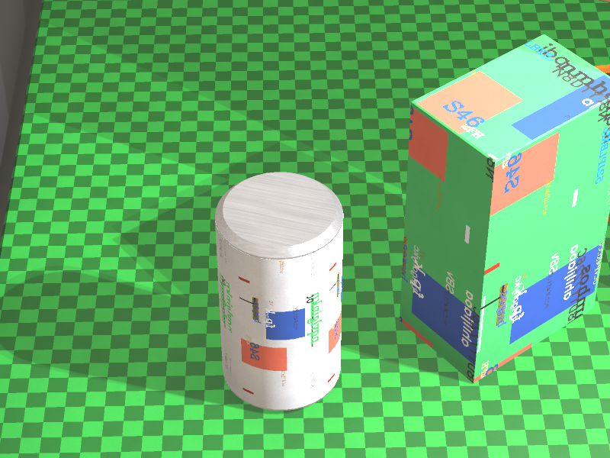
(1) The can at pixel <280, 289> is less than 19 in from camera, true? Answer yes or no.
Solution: no
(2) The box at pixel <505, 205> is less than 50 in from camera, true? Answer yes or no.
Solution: yes
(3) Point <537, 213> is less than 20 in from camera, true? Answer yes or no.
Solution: no
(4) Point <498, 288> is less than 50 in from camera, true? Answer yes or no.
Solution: yes
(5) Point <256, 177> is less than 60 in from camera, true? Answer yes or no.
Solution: yes
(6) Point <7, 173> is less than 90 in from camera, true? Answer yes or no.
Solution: yes
